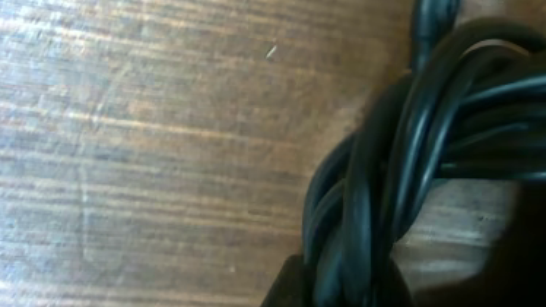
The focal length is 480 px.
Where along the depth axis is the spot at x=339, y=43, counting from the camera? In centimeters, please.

9.1 centimetres

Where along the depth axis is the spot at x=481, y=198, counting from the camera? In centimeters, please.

10.0 centimetres

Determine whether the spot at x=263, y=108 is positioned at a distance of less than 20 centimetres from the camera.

yes

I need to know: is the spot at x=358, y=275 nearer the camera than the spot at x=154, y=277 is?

yes

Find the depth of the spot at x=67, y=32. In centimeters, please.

8.9 centimetres

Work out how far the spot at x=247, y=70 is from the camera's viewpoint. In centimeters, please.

9.2 centimetres

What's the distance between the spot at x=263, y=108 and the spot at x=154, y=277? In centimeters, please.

4.1 centimetres

